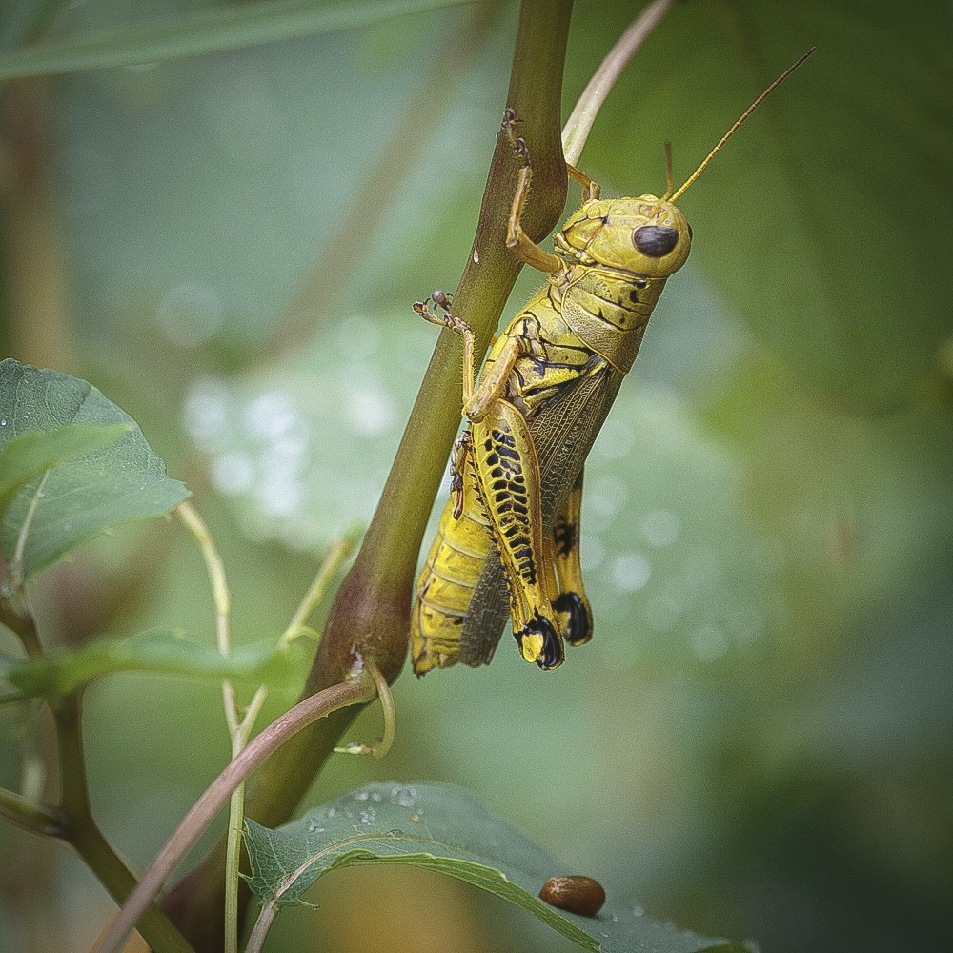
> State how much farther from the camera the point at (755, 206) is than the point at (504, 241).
4.5 centimetres.
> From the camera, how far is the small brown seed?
9.6 centimetres.
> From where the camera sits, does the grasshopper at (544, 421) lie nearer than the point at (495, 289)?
No.
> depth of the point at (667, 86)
12.7 centimetres.
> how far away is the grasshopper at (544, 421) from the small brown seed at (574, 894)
3.9 centimetres.
